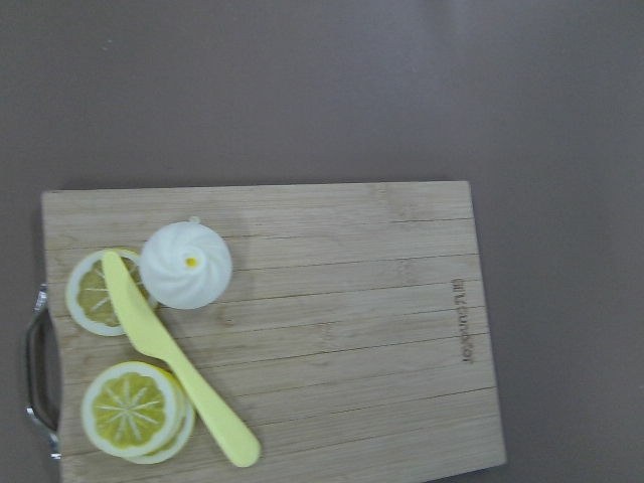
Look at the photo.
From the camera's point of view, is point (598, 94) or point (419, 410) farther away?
point (598, 94)
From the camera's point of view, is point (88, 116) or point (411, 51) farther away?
point (411, 51)
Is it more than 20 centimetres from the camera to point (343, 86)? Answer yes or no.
yes
